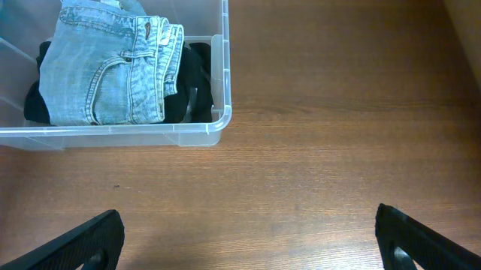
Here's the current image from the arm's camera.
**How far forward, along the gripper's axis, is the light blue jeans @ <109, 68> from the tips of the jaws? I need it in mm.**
295 millimeters

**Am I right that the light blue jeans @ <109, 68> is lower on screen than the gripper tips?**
No

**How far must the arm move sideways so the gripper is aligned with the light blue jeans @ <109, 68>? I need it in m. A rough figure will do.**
Left by 0.19 meters

